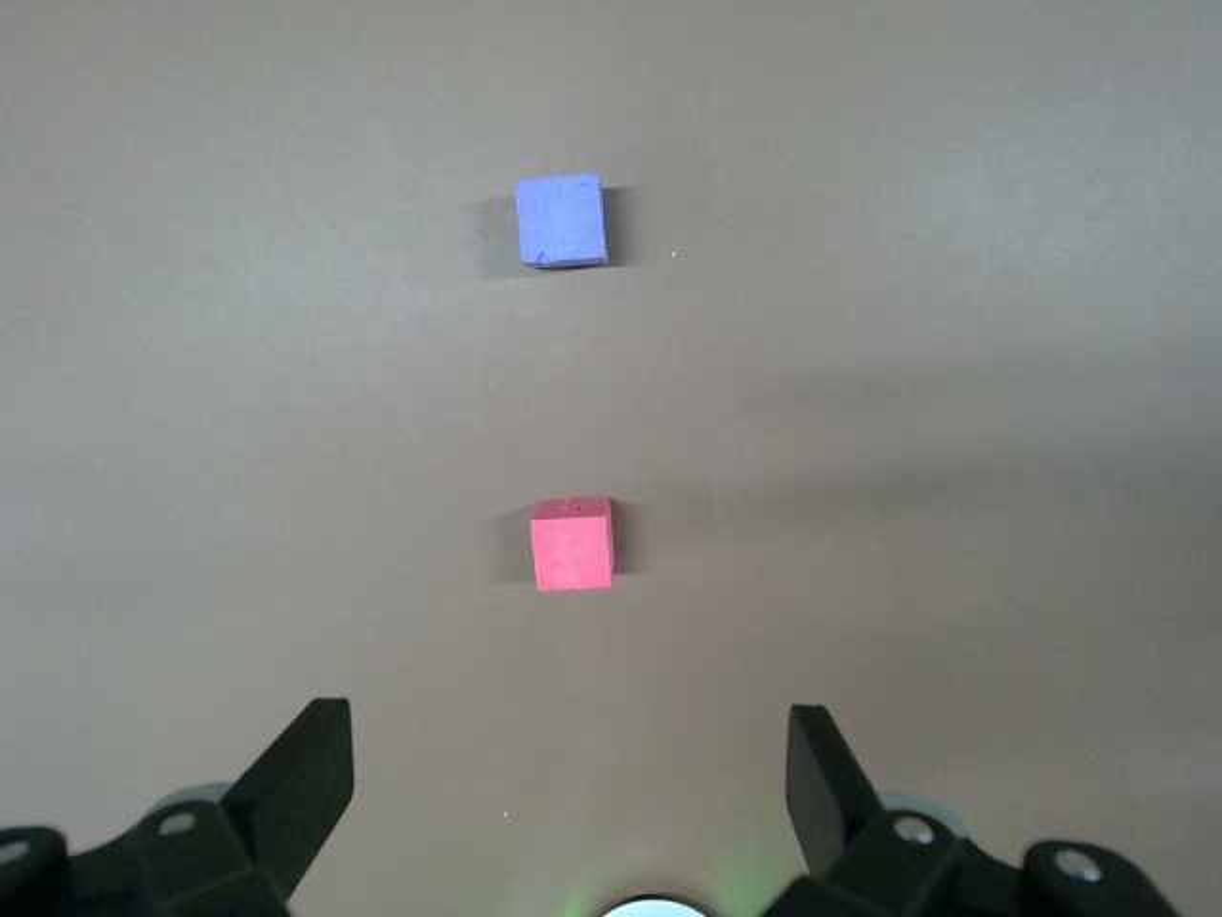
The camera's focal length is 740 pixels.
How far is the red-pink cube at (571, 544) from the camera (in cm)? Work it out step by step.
Physical size ≈ 7.3 cm
Edge pixels: (571, 499), (571, 589)
Size in the image = 589 - 499 = 90 px
Depth = focal length * physical size / size in the image = 740 * 7.3 / 90 = 60.0 cm
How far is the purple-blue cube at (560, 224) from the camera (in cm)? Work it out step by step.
Physical size ≈ 6.2 cm
Edge pixels: (557, 177), (564, 267)
Size in the image = sqrt((564 - 557)^2 + (267 - 177)^2) = 90 px
Depth = focal length * physical size / size in the image = 740 * 6.2 / 90 = 51.0 cm
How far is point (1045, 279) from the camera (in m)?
0.589
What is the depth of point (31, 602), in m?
0.665
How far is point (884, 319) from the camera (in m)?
0.598
